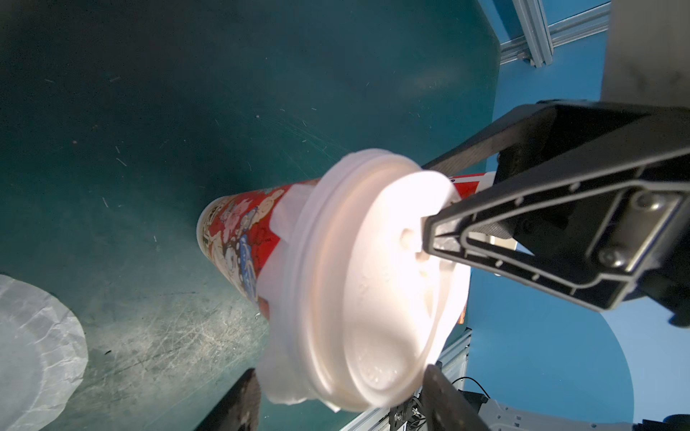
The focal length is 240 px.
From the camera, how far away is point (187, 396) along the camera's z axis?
0.21 meters

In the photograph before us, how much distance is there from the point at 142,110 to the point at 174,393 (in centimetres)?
20.6

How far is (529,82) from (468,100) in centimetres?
21.7

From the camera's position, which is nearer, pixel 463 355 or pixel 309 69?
pixel 309 69

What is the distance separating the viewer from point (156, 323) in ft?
0.60

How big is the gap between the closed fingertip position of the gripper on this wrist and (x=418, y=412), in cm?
50.4

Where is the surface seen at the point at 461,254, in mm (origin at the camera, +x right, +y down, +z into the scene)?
(46, 8, 91)

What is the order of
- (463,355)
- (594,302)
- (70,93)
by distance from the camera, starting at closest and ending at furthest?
(594,302)
(70,93)
(463,355)

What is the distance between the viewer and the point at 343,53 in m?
0.27

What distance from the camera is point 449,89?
17.14 inches

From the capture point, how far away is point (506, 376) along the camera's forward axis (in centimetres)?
64.1

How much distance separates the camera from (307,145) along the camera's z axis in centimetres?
25.2

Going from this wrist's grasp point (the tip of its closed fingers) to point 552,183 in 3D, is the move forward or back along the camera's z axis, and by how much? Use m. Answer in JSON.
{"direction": "back", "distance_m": 0.018}

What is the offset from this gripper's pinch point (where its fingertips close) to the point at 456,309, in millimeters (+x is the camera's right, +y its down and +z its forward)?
(50, -19, 8)

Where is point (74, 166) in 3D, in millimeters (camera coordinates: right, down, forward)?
(-160, -38, 145)

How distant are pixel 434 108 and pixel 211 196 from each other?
38.1 centimetres

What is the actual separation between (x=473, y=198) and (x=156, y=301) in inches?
8.60

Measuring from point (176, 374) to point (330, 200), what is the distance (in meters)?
0.22

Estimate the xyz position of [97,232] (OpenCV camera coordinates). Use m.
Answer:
(-0.157, -0.001, 0.156)

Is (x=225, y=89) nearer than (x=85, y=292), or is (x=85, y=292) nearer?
(x=85, y=292)

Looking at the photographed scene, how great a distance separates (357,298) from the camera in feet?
0.23

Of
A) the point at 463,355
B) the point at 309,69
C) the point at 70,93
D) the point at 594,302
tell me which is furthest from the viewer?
the point at 463,355

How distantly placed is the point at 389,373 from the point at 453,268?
46 millimetres

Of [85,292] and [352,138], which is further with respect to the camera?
[352,138]

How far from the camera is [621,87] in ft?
0.34

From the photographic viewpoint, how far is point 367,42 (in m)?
0.29

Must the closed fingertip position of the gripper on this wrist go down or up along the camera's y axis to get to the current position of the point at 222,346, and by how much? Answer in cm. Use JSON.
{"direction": "down", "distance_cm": 4.8}
